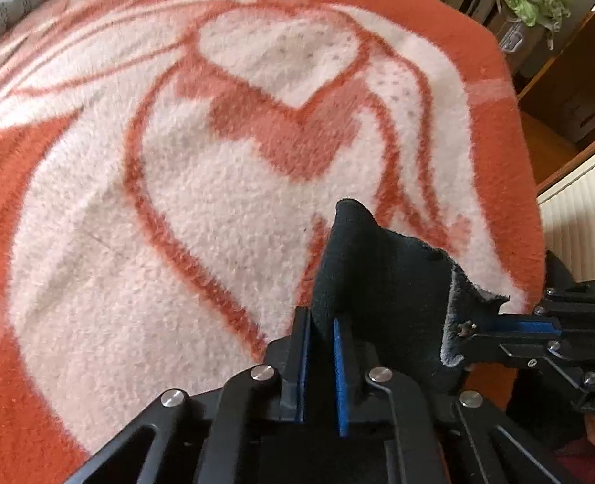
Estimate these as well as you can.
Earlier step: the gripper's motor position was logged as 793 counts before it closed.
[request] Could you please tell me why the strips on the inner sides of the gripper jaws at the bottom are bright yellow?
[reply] They are blue, not yellow.
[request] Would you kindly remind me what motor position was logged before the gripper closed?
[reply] The logged motor position was 793 counts.
[request] Find the distance between the spot at (489, 136) and the camera. Tell me briefly.
[reply] Around 24.1 centimeters.
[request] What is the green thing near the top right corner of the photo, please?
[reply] A leafy plant
[request] Quick sanity check: the spot at (135, 36) more than 42 centimeters out from the camera?
[reply] no
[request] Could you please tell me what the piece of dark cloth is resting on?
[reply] The dark cloth is resting on a patterned orange and cream blanket.
[request] How far off is the spot at (362, 125) from whoever took this picture? Tell me briefly.
[reply] The spot at (362, 125) sits about 21.8 centimeters away.
[request] I want to know how far the point seen at (390, 274) is from the camera. Tell me briefly.
[reply] I'd estimate 13.7 centimeters.
